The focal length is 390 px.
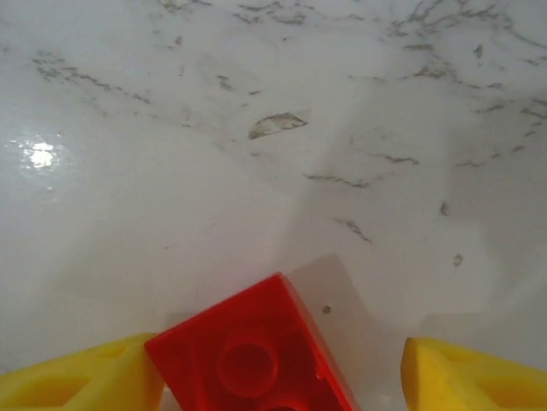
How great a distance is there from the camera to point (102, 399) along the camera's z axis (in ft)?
0.21

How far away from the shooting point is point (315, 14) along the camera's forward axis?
96 millimetres

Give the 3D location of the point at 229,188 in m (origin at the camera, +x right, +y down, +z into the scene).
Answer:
(-0.011, -0.004, 0.100)

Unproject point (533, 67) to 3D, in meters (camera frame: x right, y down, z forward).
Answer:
(0.066, -0.035, 0.097)

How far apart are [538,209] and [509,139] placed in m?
0.02

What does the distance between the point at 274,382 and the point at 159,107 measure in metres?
0.07

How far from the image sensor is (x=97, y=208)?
3.98 inches

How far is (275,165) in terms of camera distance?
3.92 inches

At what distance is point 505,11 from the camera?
95mm

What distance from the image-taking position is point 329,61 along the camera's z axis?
9.7 cm

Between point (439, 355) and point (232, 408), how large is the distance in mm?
46

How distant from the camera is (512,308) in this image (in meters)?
0.10

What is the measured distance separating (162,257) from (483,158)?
0.287ft

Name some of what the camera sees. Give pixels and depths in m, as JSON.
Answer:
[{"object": "red brick", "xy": [262, 366], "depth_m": 0.085}]

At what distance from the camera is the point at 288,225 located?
10.1 centimetres
